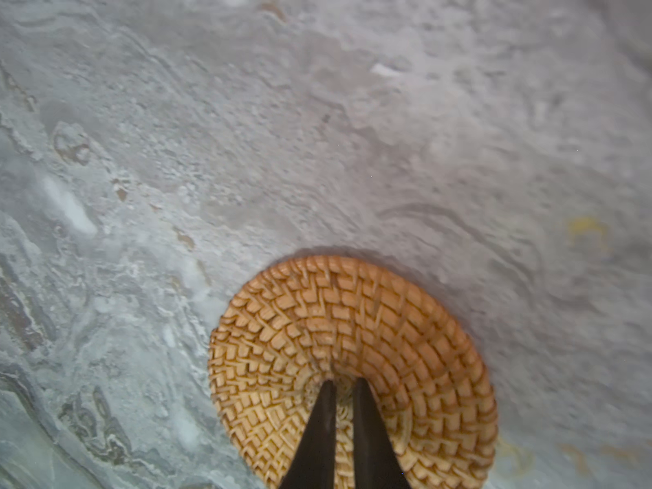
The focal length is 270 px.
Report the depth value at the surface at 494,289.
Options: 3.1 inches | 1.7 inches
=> 3.1 inches
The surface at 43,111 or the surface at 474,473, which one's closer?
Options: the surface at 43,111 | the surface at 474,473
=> the surface at 474,473
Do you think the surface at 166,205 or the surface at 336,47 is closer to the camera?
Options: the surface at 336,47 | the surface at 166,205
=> the surface at 336,47
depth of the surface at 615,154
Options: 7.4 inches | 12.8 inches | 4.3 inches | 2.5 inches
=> 2.5 inches
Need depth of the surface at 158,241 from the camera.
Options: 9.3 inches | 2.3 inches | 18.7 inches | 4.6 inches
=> 4.6 inches
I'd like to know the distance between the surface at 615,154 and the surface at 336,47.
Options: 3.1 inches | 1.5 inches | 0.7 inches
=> 3.1 inches
